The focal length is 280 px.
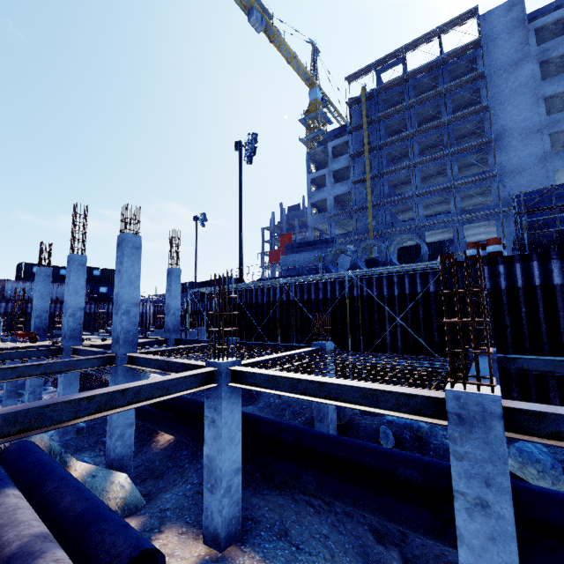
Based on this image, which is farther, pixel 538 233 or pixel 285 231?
pixel 285 231

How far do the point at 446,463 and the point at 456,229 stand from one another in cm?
3137

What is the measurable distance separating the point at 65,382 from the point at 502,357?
52.7ft

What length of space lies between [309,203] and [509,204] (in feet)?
83.1

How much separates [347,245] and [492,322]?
30424 millimetres

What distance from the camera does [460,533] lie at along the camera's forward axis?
3.57m

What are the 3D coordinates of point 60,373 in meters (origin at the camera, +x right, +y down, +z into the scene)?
(-6.42, 2.64, 8.16)

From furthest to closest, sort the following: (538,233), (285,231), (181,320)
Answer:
(285,231) > (181,320) > (538,233)

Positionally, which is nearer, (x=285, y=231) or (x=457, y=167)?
(x=457, y=167)

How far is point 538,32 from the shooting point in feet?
102

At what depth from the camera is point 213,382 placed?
648 centimetres

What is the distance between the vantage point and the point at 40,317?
15.5 meters

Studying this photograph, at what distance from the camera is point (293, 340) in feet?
54.2

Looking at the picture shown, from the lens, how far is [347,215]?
4109 centimetres

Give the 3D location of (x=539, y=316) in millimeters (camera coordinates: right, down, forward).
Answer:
(9398, 1269, 10281)

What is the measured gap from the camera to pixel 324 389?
5133 mm

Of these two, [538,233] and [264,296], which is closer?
[538,233]

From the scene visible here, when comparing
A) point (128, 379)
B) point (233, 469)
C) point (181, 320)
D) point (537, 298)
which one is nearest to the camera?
point (233, 469)

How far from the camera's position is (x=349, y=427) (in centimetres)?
1088

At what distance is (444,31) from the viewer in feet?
114

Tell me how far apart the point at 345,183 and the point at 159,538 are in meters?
42.5

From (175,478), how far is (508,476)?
10153 millimetres

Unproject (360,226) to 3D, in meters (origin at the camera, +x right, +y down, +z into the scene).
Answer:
(11.12, -7.89, 39.75)
